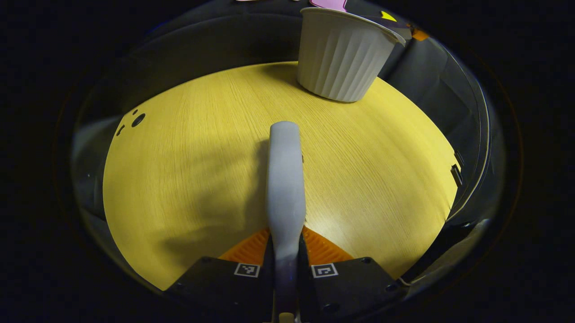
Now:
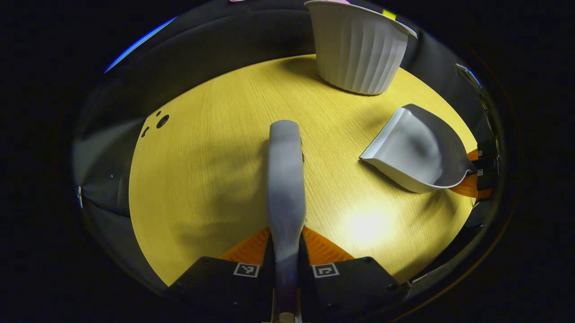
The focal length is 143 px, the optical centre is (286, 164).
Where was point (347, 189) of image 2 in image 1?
[324, 190]
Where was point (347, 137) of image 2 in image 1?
[323, 141]
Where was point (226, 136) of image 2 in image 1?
[202, 137]
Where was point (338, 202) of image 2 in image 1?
[317, 204]
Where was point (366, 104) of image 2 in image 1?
[341, 111]
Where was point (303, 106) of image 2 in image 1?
[280, 110]
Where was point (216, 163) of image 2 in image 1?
[191, 164]
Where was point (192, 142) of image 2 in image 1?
[167, 142]
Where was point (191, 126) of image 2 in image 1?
[167, 126]
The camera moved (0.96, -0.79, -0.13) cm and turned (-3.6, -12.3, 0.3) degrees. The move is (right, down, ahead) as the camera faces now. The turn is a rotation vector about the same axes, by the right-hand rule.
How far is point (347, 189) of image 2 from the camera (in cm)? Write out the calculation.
Match in image 1: (324, 190)
Lens distortion: too large to triangulate
Depth by eye ≈ 16.2 cm
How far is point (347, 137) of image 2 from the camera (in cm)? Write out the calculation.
Match in image 1: (323, 141)
Lens distortion: too large to triangulate
Depth by eye ≈ 19.3 cm
